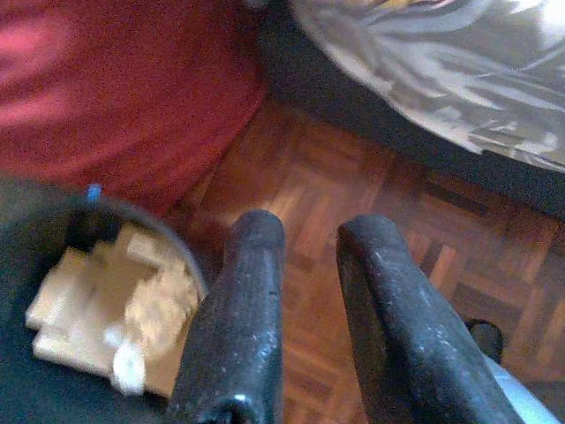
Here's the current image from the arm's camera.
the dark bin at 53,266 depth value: 47.7 cm
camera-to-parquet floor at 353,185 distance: 64.7 cm
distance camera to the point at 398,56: 35.9 cm
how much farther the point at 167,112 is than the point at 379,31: 12.4 cm
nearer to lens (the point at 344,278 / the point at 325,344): the point at 344,278
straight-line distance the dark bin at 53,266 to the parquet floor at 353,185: 48.6 cm
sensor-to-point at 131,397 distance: 47.2 cm
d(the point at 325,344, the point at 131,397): 32.3 cm
